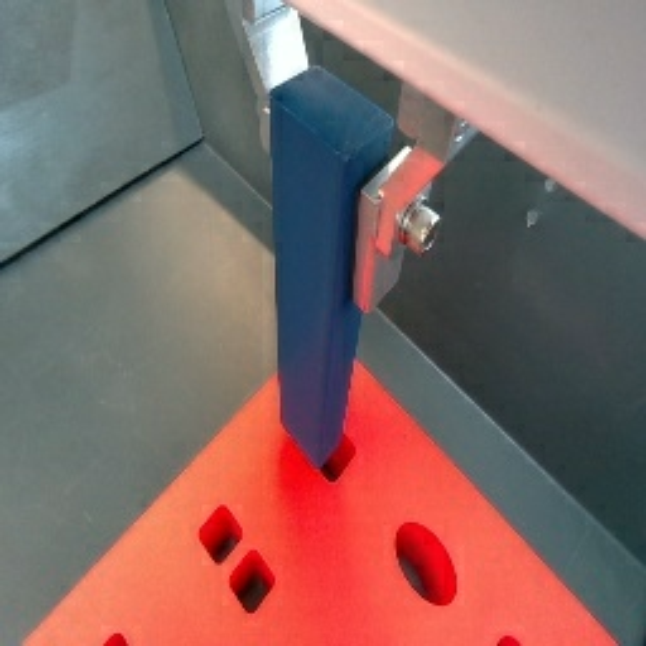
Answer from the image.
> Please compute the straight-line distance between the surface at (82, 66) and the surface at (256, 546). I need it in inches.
14.2 in
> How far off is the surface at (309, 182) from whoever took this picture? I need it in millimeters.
124 mm
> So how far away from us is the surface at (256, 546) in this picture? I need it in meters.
0.209 m
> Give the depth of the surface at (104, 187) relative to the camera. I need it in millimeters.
373 mm
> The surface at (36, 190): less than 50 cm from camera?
Yep
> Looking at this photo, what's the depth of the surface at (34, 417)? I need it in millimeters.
277 mm
